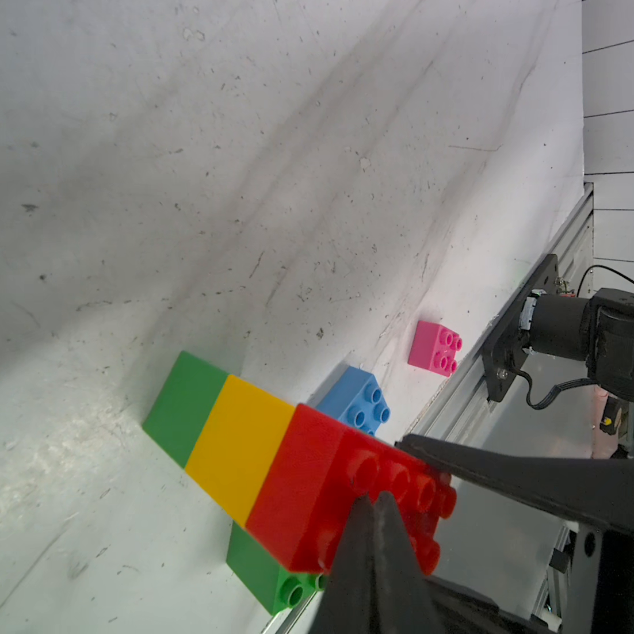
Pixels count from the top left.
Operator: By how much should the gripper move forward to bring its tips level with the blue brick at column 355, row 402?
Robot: 0.105 m
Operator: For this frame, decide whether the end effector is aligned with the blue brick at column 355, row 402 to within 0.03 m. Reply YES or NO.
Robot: NO
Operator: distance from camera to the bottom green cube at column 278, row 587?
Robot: 0.164 m
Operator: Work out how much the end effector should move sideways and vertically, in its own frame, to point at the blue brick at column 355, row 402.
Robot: 0.001 m to the left, 0.062 m down
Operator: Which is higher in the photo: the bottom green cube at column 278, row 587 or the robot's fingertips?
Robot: the robot's fingertips
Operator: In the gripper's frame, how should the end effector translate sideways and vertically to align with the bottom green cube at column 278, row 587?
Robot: 0.033 m to the left, 0.091 m down
